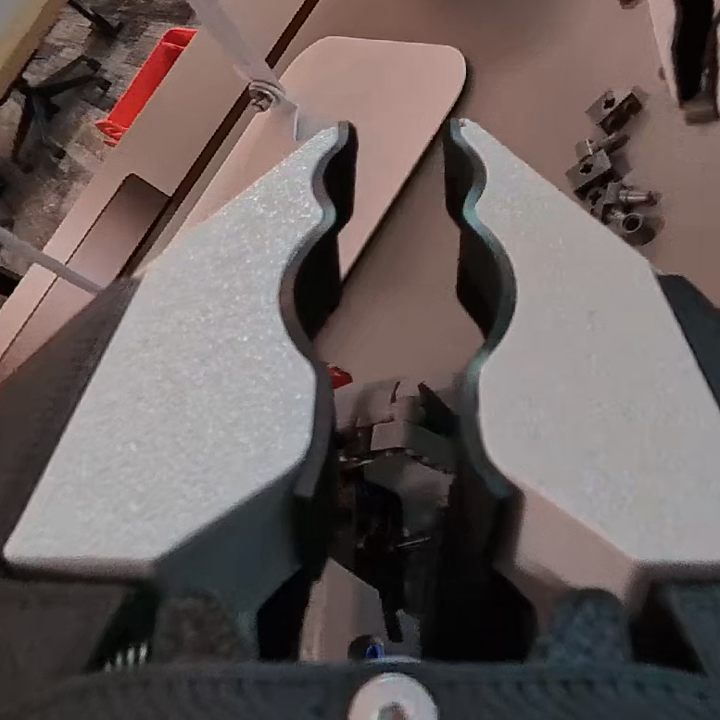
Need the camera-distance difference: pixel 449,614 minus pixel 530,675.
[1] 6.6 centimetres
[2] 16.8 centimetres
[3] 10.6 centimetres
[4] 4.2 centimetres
2
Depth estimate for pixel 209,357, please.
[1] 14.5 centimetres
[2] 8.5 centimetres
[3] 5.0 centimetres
2
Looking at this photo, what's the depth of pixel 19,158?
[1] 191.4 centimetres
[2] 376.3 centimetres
2
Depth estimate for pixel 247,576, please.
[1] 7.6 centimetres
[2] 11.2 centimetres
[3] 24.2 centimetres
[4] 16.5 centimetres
1
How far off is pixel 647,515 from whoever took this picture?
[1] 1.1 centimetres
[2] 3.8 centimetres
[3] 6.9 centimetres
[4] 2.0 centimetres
3
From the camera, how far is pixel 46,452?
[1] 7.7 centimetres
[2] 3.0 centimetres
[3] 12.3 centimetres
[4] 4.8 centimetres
1
